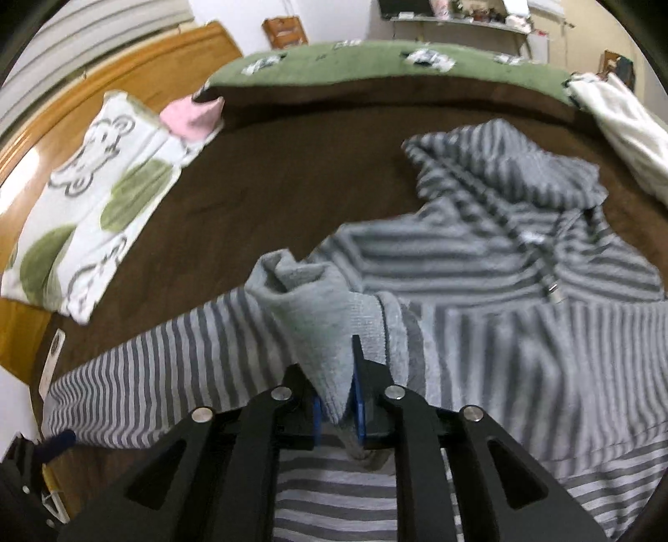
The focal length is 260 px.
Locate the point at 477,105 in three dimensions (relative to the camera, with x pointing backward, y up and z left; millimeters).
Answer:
(-381, 360, -303)

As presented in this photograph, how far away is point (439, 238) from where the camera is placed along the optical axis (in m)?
0.20

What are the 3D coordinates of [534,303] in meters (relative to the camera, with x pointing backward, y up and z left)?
(-0.156, -0.021, -0.160)

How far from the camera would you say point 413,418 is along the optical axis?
62 millimetres

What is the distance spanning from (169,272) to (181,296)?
0.202 ft

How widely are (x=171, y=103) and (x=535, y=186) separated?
95.9cm

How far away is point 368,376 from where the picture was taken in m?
0.09

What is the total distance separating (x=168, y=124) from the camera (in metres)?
0.54

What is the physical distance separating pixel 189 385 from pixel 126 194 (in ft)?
1.68

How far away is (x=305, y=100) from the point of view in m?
0.48

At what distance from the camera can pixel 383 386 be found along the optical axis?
81 millimetres

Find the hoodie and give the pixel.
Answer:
(317, 317)

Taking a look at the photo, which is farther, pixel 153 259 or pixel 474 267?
pixel 153 259

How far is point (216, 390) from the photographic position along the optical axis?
17.9 centimetres

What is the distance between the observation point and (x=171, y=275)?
292 mm

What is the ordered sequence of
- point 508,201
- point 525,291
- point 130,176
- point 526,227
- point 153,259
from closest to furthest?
point 525,291 → point 526,227 → point 508,201 → point 153,259 → point 130,176

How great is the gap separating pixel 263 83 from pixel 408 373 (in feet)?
2.06

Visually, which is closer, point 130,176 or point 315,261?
point 315,261
